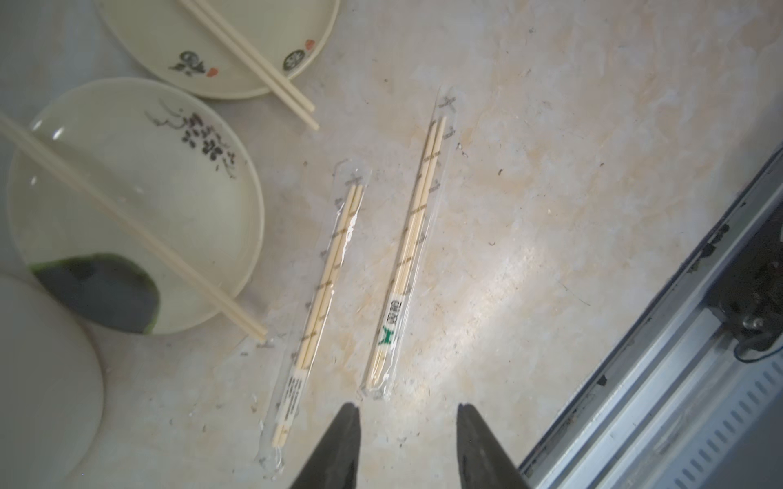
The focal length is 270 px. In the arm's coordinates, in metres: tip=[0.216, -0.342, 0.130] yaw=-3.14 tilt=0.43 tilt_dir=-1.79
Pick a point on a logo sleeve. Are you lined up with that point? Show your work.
Logo sleeve: at (390, 323)
Where the gripper would land: (385, 322)
Error right in the picture ≈ 0.003 m
Error up in the picture ≈ -0.001 m
Picture right, in the arm's axes = (cos(yaw), sin(yaw)) = (cos(-3.14), sin(-3.14)) = (-1.000, -0.002)
Picture up, in the arm's axes = (-sin(yaw), cos(yaw)) = (0.002, -1.000)
Move = error right × picture right + error up × picture up = 0.003 × (-1.000, -0.002) + (-0.001) × (0.002, -1.000) = (-0.003, 0.001) m
New position = tip + move = (0.216, -0.342) + (-0.003, 0.001) = (0.213, -0.341) m
Length of the move = √((-0.003)² + 0.001²) = 0.003 m
Lined up (within 0.02 m)? 0.003 < 0.02, so yes
